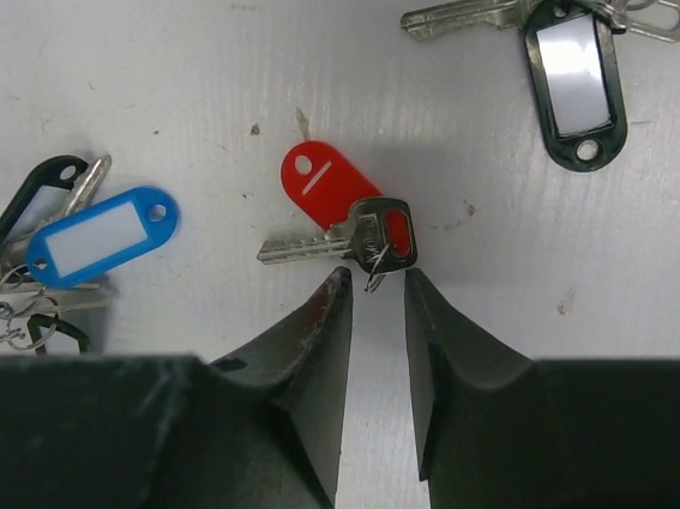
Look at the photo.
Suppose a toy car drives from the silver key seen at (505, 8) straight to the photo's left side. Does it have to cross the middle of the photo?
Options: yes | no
yes
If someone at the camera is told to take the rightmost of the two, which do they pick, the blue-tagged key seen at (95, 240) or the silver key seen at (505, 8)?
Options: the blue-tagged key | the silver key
the silver key
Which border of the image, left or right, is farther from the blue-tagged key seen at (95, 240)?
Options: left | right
right
